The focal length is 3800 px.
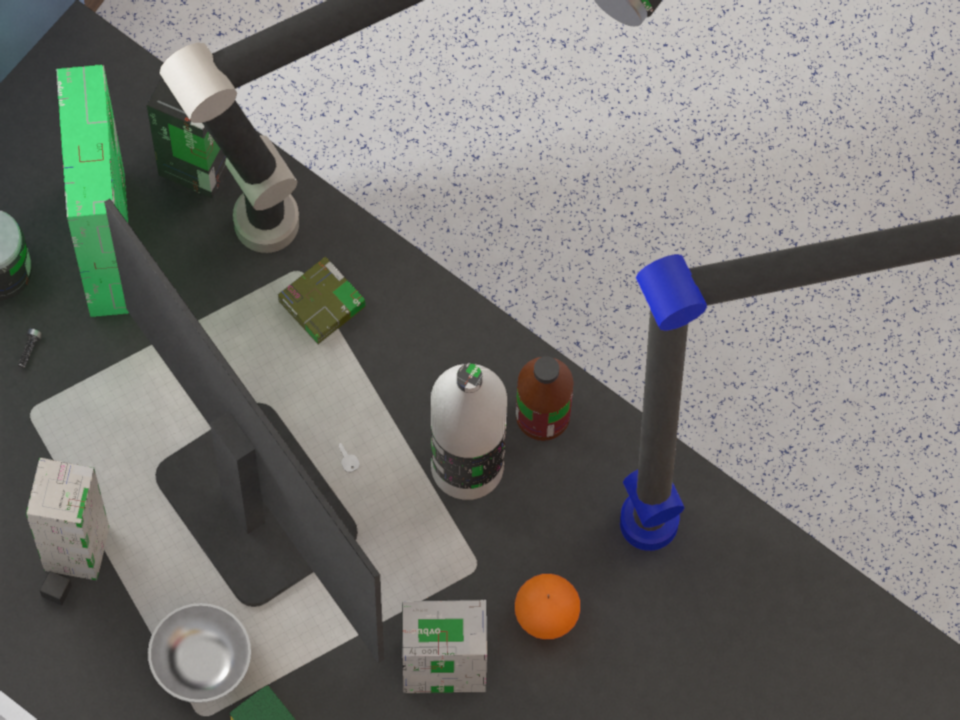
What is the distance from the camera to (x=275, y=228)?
466.9cm

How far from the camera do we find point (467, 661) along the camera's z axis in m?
4.378

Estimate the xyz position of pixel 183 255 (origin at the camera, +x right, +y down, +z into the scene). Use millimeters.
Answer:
(-366, -129, 4693)

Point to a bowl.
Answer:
[199, 653]

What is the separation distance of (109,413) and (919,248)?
1146 mm

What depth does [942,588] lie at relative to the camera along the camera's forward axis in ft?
17.525

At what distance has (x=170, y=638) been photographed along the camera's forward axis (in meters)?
4.506

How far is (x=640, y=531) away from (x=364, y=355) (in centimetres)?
41.0

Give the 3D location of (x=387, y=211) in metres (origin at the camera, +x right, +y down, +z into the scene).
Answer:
(-0.135, -0.216, 5.535)

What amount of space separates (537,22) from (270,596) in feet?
4.606

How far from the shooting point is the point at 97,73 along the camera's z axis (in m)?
4.431

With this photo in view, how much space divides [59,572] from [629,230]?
129.9 cm

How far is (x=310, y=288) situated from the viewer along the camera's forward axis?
15.261 ft

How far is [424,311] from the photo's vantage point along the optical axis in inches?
183.88

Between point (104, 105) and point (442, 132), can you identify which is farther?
point (442, 132)

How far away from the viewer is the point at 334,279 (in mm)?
4656

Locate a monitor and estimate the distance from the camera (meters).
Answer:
(245, 467), 4.343 meters

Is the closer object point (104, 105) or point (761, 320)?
point (104, 105)
